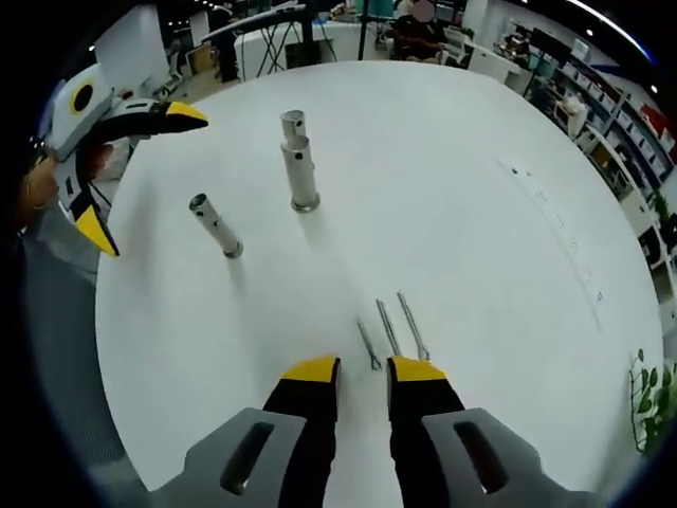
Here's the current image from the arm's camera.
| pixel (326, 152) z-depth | 21.8 cm |
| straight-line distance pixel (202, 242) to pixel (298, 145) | 12.1 cm |
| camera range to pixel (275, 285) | 15.4 cm |
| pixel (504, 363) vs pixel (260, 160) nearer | pixel (504, 363) |
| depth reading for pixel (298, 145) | 12.8 cm |
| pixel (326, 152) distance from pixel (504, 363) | 25.9 cm |
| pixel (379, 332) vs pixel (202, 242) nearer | pixel (379, 332) |
